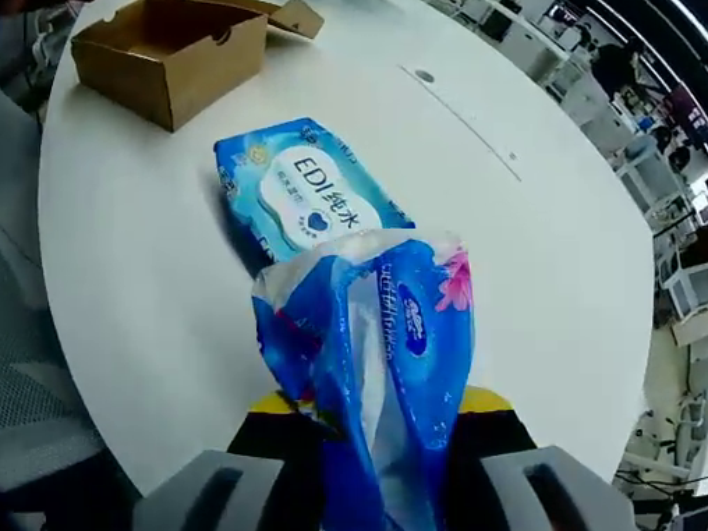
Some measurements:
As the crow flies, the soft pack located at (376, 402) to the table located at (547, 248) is 37.0 cm.
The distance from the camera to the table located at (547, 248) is 33.4 cm.
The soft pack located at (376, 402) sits 6.9 cm from the camera.
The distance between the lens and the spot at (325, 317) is 7.9 cm.
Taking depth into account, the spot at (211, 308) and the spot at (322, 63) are 37.6 cm apart.
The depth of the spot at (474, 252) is 29.0 cm.
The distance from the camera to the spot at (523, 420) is 22.8 cm.
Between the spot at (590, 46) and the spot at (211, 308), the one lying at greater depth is the spot at (590, 46).
